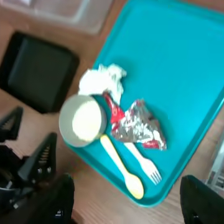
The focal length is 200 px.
Of the point at (134, 200) and the point at (15, 58), the one sitting further away is the point at (15, 58).
distance from the point at (169, 71) to the spoon @ (122, 168) is roughly 9.2 inches
In camera coordinates, the point at (169, 71) has a depth of 16.8 inches.
The estimated depth of the spoon @ (122, 168) from the camera is 17.4 inches.
The point at (109, 129) is at a depth of 18.9 inches.
Checking the point at (150, 206) against the point at (76, 159), the one with less depth is the point at (150, 206).
